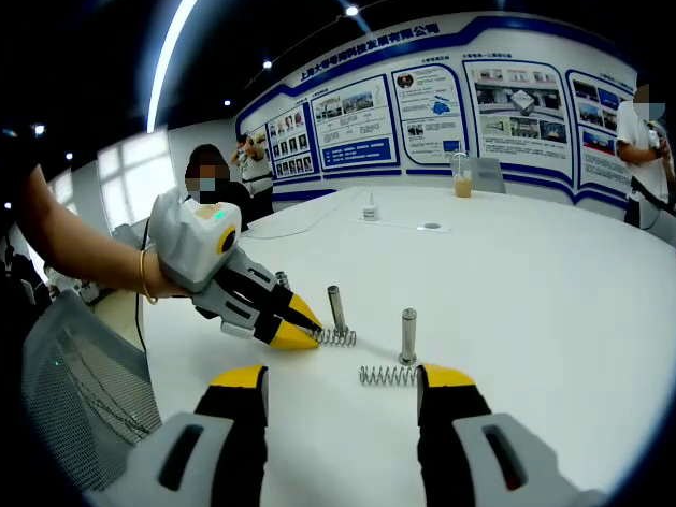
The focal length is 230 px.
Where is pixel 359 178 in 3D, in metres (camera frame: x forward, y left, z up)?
(2.698, -0.263, 0.930)

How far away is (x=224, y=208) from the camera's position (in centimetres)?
16.9

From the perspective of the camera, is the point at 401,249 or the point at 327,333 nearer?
the point at 327,333

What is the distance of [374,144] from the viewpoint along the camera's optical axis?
92.01 inches

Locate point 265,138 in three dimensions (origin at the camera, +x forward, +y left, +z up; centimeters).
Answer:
(353.9, 129.6, 207.8)

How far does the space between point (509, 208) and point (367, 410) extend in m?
0.739

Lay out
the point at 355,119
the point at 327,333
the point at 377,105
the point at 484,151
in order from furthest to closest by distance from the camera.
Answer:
the point at 355,119, the point at 377,105, the point at 484,151, the point at 327,333

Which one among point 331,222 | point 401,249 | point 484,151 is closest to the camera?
point 401,249

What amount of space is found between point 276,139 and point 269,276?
3821 millimetres

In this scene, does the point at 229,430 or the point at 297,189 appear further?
the point at 297,189

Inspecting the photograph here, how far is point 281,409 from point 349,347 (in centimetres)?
9.4

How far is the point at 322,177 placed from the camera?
3.095 meters

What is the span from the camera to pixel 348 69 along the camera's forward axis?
203.3 cm

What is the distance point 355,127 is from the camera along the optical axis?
7.830 ft

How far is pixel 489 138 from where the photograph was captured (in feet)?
4.876

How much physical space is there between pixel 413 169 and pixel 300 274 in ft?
7.198

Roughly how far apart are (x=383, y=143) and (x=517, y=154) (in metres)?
1.427

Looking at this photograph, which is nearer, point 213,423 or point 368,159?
point 213,423

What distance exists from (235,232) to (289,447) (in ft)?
0.602

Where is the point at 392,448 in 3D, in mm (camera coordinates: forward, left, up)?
(110, -37, -136)

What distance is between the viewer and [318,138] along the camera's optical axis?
280.8cm

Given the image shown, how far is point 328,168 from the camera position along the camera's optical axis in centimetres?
294.3

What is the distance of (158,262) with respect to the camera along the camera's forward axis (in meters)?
0.166
